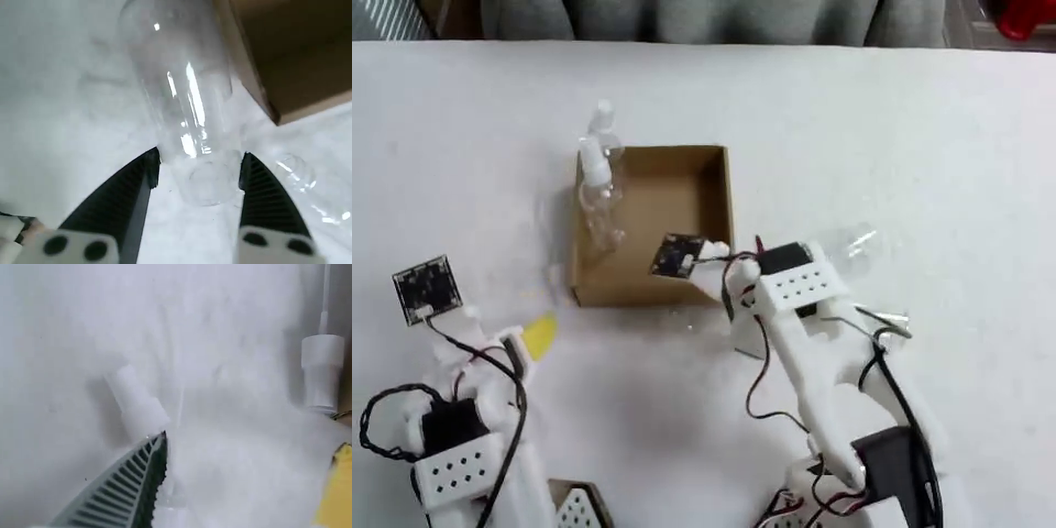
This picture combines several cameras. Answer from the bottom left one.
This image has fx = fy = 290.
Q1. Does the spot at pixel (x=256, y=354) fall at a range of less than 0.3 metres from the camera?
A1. Yes.

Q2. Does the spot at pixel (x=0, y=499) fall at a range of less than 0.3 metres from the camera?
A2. Yes.

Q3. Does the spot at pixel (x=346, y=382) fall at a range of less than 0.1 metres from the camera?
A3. No.

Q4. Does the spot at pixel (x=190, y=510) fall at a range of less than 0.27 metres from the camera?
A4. Yes.

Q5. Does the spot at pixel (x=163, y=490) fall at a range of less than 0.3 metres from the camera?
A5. Yes.

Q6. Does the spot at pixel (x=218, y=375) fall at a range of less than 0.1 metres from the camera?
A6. No.

